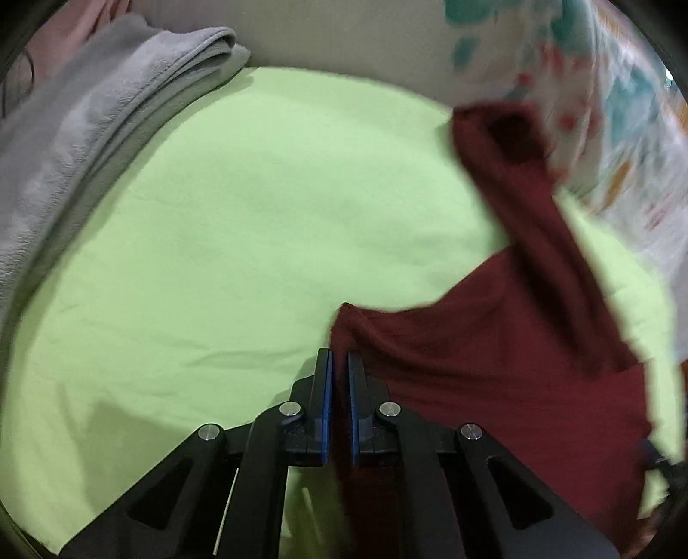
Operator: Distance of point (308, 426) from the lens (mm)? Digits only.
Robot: 72
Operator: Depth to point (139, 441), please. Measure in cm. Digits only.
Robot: 7.5
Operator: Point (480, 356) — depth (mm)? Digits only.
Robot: 128
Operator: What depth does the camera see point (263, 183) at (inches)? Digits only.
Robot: 5.7
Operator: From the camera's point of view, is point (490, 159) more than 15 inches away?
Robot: no
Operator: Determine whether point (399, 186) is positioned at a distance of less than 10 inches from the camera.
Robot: yes
